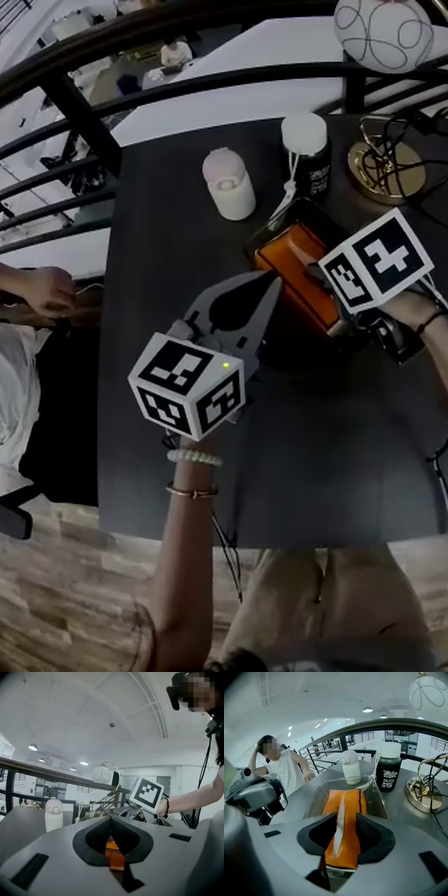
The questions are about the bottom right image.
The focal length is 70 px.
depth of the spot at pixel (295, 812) Somewhere near 291 millimeters.
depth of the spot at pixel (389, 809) Somewhere near 165 millimeters.
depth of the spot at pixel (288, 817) Somewhere near 279 millimeters.
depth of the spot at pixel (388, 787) Somewhere near 199 millimeters.
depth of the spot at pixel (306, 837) Somewhere near 44 millimeters.
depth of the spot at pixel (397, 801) Somewhere near 171 millimeters.
